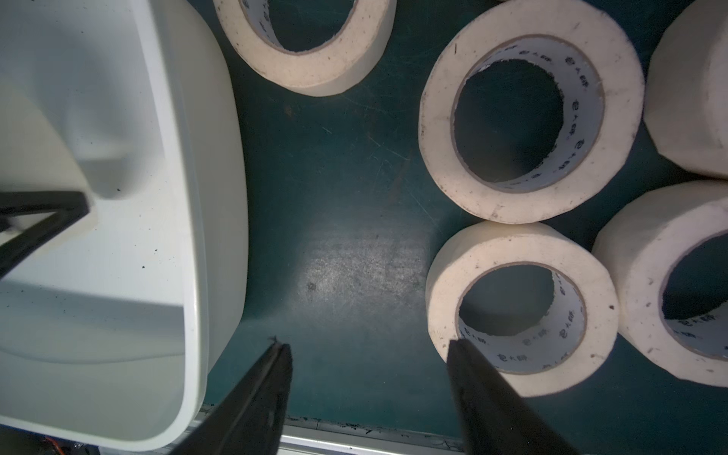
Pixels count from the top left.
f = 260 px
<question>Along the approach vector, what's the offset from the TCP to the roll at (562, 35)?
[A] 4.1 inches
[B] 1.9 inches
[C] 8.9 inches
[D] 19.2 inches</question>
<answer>A</answer>
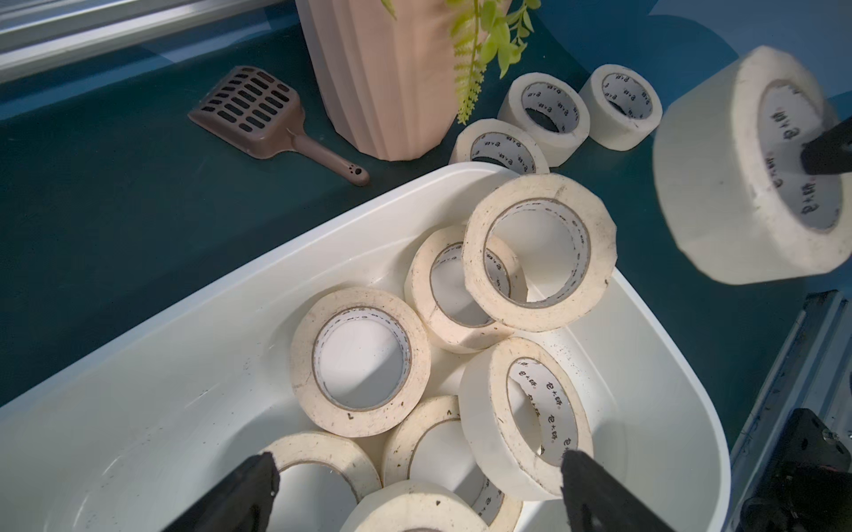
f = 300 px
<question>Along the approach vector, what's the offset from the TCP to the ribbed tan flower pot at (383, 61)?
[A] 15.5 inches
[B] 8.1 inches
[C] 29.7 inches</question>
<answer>B</answer>
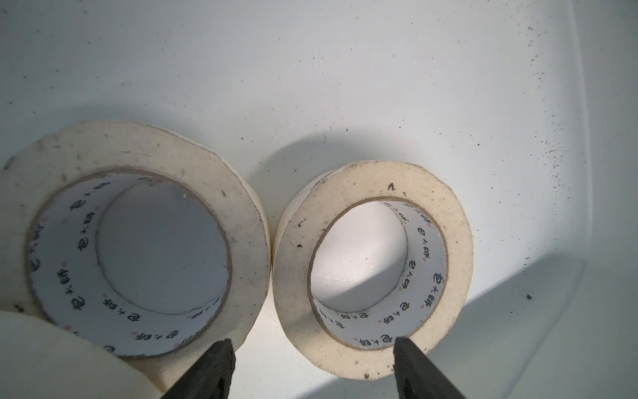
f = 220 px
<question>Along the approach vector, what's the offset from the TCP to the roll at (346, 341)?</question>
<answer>0.6 inches</answer>
